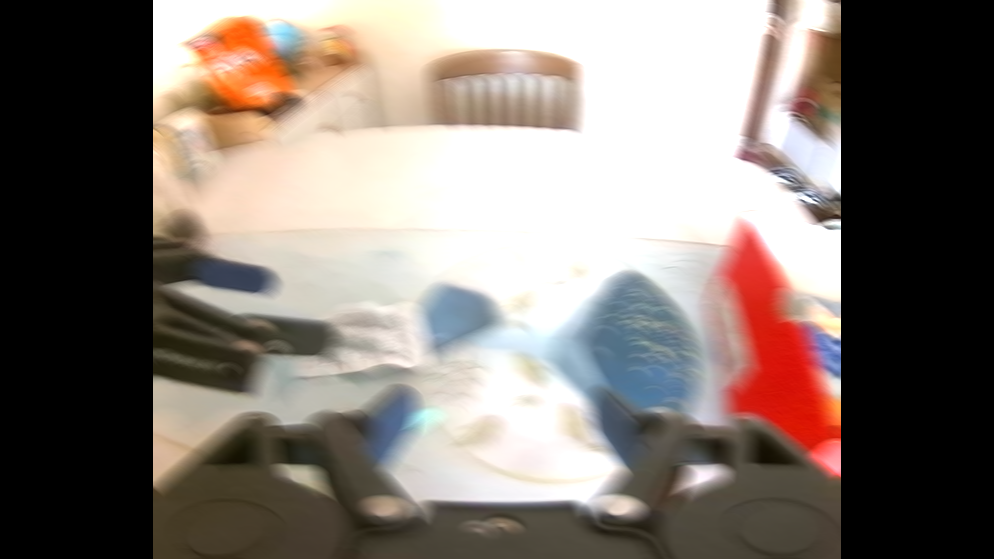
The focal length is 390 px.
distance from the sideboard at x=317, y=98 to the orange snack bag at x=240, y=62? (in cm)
26.9
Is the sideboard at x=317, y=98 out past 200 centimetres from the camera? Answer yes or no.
no
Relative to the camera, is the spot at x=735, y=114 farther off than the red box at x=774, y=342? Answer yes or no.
yes
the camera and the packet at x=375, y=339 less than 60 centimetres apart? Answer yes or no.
yes
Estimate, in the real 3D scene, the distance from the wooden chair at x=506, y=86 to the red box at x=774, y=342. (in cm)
112.8
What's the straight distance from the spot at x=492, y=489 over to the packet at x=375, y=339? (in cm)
14.5
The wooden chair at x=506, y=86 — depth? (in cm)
113.2
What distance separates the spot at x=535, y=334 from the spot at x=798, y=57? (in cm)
313.7
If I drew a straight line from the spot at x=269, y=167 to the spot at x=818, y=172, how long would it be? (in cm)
287.4
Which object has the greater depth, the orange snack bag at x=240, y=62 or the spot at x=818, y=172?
spot at x=818, y=172
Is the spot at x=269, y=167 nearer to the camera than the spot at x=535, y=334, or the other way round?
spot at x=535, y=334
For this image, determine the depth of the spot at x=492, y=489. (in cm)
23.3
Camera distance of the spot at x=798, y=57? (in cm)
188.9
